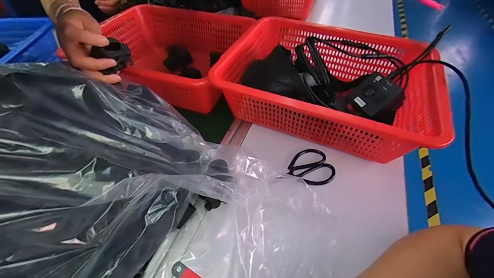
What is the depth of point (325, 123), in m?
0.40
